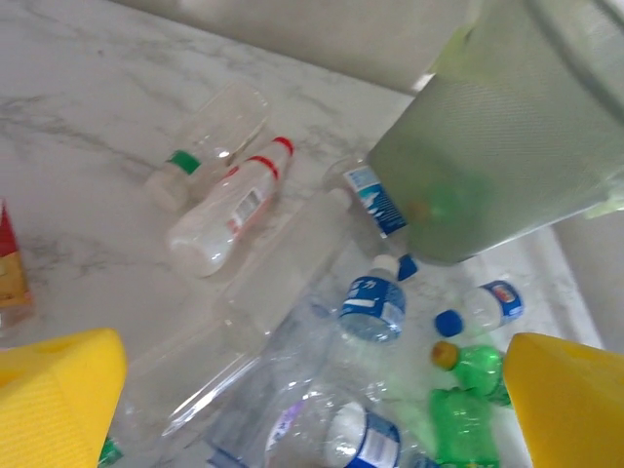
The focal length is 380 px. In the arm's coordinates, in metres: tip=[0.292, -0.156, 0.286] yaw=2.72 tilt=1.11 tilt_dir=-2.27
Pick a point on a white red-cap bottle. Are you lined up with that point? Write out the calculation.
White red-cap bottle: at (205, 236)
Spot straight below the gripper: (165, 412)
Gap right in the image ≈ 0.005 m
Gap up in the image ≈ 0.138 m
Image right, in the arm's axes = (cos(yaw), sin(yaw)) = (cos(2.72), sin(2.72)) = (-0.912, 0.409)
Image up, in the arm's axes = (-sin(yaw), cos(yaw)) = (-0.409, -0.912)
Move = gap right * image right + gap up * image up = 0.005 * (-0.912, 0.409) + 0.138 * (-0.409, -0.912) = (-0.061, -0.124) m
Goal = tip + move = (0.292, -0.156) + (-0.061, -0.124) = (0.231, -0.280) m
Length of the move = sqrt((-0.061)^2 + (-0.124)^2) = 0.138 m
Lined up (within 0.02 m)? 0.138 >= 0.02, so no
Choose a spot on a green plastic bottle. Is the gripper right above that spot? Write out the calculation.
Green plastic bottle: at (460, 414)
Spot straight below the gripper: (165, 412)
Gap right in the image ≈ 0.286 m
Gap up in the image ≈ 0.011 m
Image right, in the arm's axes = (cos(yaw), sin(yaw)) = (cos(2.72), sin(2.72)) = (-0.912, 0.409)
Image up, in the arm's axes = (-sin(yaw), cos(yaw)) = (-0.409, -0.912)
Move = gap right * image right + gap up * image up = 0.286 * (-0.912, 0.409) + 0.011 * (-0.409, -0.912) = (-0.265, 0.107) m
Goal = tip + move = (0.292, -0.156) + (-0.265, 0.107) = (0.027, -0.049) m
Length of the move = sqrt((-0.265)^2 + 0.107^2) = 0.286 m
Lined up (within 0.02 m)? 0.286 >= 0.02, so no
